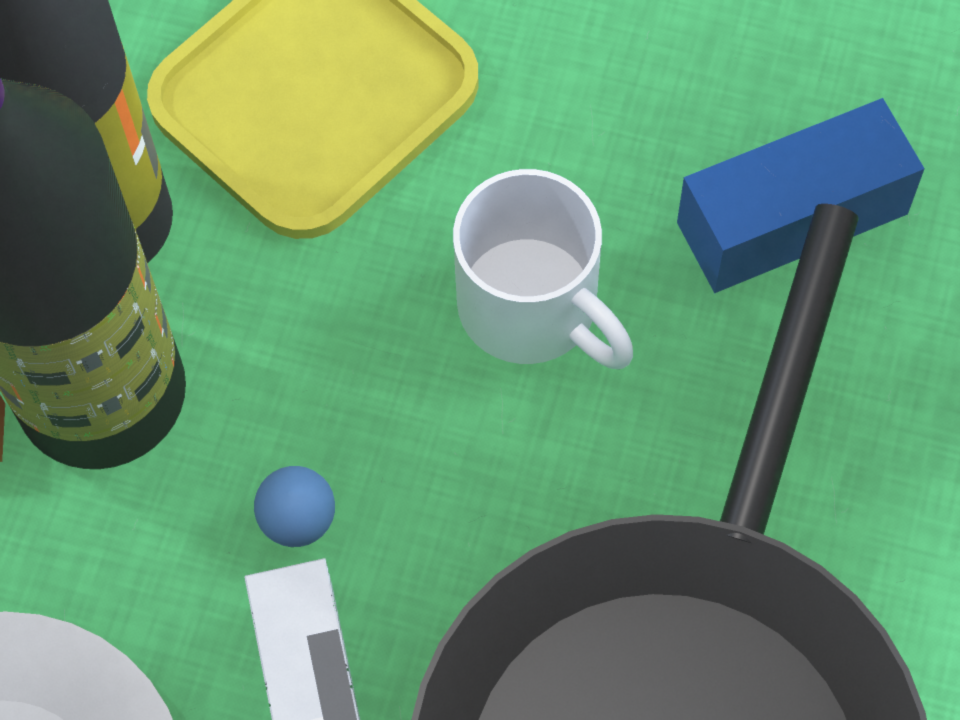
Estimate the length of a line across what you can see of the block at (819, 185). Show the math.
Actual size ≈ 12.4 cm
Edge pixels: (686, 240), (912, 148)
Apparent size = sqrt((912 - 686)^2 + (240 - 148)^2) = 244 px
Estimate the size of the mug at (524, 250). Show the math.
Actual size ≈ 10.0 cm
Edge pixels: (504, 173), (552, 358)
Apparent size = sqrt((552 - 504)^2 + (358 - 173)^2) = 191 px
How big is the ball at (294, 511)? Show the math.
Actual size ≈ 3.9 cm
Edge pixels: (294, 466), (294, 546)
Apparent size = 546 - 466 = 80 px
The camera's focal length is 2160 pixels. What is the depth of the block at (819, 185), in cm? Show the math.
Depth = focal length * actual size / apparent size = 2160 * 12.4 / 244 = 109.8 cm
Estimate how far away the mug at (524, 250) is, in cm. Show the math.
Depth = focal length * actual size / apparent size = 2160 * 10.0 / 191 = 113.1 cm
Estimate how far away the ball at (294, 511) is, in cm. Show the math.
Depth = focal length * actual size / apparent size = 2160 * 3.9 / 80 = 105.3 cm
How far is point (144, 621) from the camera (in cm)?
105.6
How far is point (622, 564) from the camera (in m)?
1.040
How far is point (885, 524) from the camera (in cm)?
107.0
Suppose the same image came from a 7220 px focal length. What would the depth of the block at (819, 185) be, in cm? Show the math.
Depth = focal length * actual size / apparent size = 7220 * 12.4 / 244 = 366.9 cm
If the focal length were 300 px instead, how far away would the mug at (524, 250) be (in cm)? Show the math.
Depth = focal length * actual size / apparent size = 300 * 10.0 / 191 = 15.7 cm
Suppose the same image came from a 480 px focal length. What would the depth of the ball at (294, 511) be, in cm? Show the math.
Depth = focal length * actual size / apparent size = 480 * 3.9 / 80 = 23.4 cm
